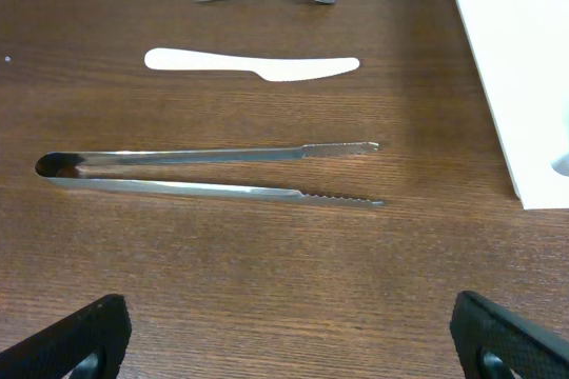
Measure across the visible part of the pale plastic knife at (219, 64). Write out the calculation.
True span ≈ 17.0 cm
Edges: (144, 60), (346, 71)
Apparent span = √((346 - 144)² + (71 - 60)²) = 202 px
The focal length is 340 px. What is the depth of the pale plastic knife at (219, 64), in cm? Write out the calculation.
Distance from the camera = focal length × true span / apparent span = 340 × 17.0 / 202 = 28.6 cm
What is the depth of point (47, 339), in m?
0.07
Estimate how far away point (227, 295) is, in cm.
19.3
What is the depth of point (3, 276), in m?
0.21
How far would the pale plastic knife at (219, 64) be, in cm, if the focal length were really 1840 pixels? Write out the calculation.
Distance from the camera = focal length × true span / apparent span = 1840 × 17.0 / 202 = 154.9 cm
